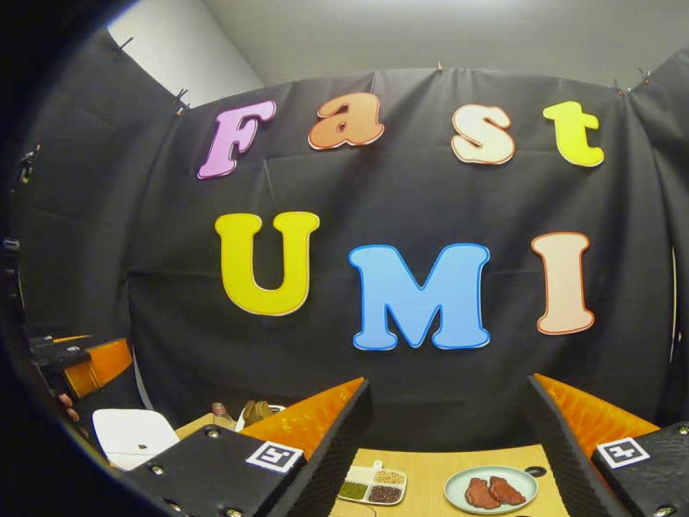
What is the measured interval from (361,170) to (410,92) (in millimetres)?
348

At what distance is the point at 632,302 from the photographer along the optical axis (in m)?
0.505

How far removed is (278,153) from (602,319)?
3.576ft

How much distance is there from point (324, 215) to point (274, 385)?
21.89 inches

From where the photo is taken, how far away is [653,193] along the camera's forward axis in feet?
1.616

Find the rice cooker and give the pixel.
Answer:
(134, 434)

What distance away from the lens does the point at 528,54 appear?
1140 millimetres

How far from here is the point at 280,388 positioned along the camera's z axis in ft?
2.542

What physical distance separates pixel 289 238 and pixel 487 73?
2.883 ft

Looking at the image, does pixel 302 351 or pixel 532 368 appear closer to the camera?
pixel 532 368

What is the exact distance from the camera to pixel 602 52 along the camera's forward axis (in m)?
0.860

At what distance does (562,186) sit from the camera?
2.053 ft

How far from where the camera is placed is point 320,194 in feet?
2.639

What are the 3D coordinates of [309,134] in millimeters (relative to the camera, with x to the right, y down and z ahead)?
(-135, -422, 850)

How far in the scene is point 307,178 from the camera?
823 mm

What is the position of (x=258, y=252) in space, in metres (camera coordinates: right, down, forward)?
(-0.248, -0.018, 0.830)

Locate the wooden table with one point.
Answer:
[426,510]
